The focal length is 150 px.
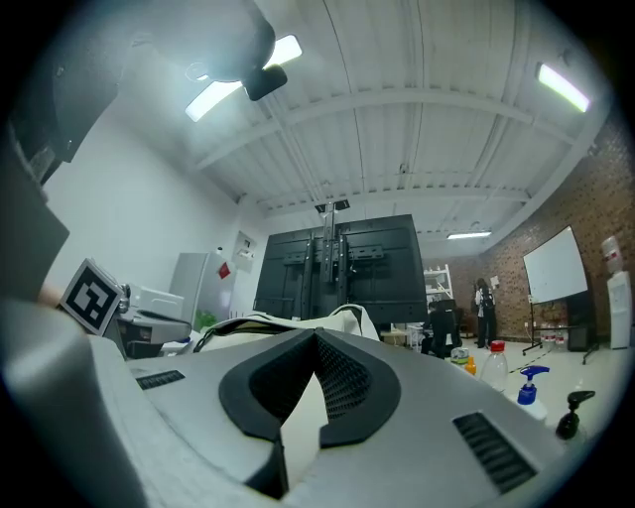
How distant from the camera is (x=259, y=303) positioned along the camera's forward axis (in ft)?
3.658

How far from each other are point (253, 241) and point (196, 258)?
1.287m

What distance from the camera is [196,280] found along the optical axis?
1.287 metres

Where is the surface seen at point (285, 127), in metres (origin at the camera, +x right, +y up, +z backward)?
(-0.337, 1.362, -1.313)

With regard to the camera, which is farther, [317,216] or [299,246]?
[317,216]

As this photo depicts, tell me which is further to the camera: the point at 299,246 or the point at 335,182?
the point at 335,182

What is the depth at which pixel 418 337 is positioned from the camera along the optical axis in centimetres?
224.8

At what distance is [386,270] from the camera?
851 millimetres

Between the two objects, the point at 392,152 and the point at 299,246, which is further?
the point at 392,152

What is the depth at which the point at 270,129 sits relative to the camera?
1.320 metres

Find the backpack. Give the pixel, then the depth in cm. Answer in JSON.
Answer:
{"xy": [259, 322], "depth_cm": 22.7}

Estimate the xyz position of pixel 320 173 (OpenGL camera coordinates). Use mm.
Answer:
(67, 1238, -2129)

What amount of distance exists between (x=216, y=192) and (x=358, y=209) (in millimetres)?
2597

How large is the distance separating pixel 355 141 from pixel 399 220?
134.4cm

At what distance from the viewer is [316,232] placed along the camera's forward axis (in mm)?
1160

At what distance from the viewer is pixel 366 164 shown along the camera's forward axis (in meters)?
1.889

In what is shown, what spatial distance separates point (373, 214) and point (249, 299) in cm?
291.1

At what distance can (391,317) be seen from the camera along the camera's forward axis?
71.9 centimetres
